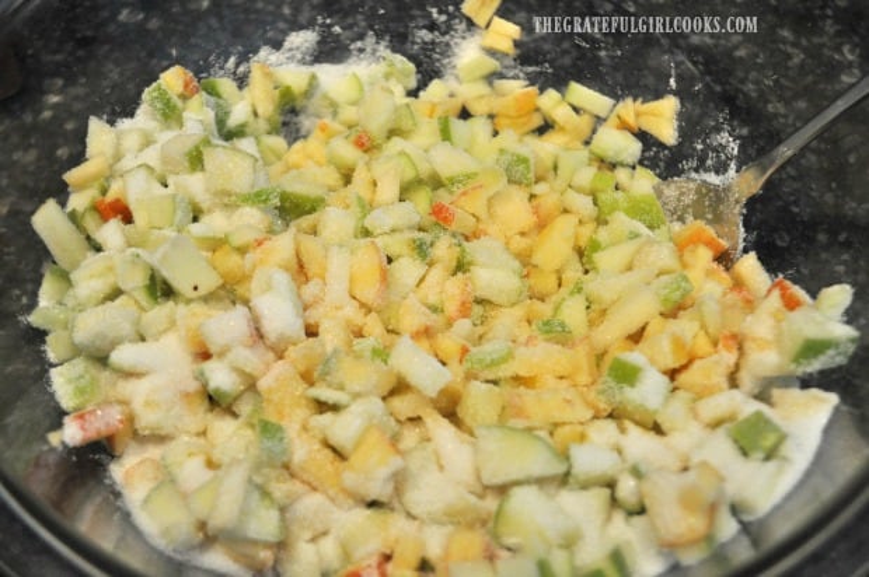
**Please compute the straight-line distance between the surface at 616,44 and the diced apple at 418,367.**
0.145 m

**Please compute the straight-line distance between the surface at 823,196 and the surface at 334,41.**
0.161 m

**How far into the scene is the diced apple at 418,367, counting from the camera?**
0.341 m

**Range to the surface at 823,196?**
0.383 m

